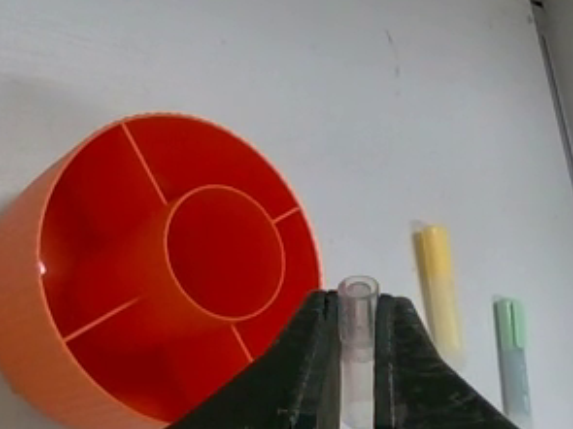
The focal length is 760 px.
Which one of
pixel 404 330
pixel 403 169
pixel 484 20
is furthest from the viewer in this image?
pixel 484 20

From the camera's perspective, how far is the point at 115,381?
0.40m

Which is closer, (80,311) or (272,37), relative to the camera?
(80,311)

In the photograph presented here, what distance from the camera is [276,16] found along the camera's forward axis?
577mm

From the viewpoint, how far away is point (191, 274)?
0.39 m

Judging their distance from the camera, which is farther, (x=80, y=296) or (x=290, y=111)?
(x=290, y=111)

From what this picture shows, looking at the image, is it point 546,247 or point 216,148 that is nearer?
point 216,148

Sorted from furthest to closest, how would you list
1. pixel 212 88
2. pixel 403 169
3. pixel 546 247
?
pixel 546 247
pixel 403 169
pixel 212 88

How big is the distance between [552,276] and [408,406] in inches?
26.82

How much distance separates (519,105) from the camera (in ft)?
2.53

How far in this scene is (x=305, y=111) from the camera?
568 millimetres

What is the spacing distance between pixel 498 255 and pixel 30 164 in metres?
0.41

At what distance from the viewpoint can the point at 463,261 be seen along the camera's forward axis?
636 mm

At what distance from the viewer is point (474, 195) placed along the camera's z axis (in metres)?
0.67

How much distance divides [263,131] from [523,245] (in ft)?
1.00

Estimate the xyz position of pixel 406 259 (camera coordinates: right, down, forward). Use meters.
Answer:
(0.095, 0.035, 0.591)

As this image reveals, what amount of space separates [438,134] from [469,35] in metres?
0.14

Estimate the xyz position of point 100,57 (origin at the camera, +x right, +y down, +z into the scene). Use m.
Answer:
(-0.109, -0.093, 0.471)

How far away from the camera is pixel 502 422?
0.270 ft

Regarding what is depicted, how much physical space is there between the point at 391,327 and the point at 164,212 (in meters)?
0.22

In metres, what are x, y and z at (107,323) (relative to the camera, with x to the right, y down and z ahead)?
(-0.079, 0.049, 0.357)

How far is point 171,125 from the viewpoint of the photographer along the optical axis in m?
0.38

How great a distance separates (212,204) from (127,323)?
6.5 centimetres
